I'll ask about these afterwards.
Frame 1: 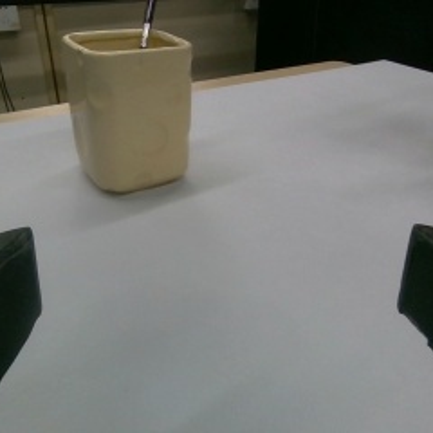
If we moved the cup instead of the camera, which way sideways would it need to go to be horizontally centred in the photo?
right
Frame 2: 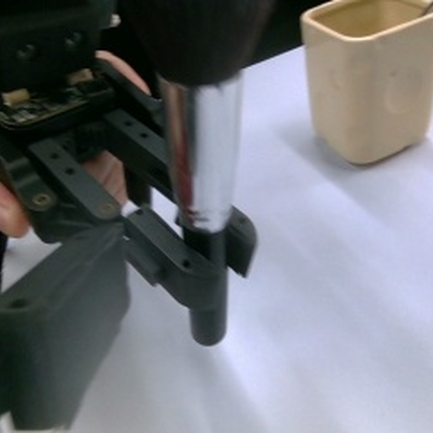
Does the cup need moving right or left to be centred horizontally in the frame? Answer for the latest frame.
left
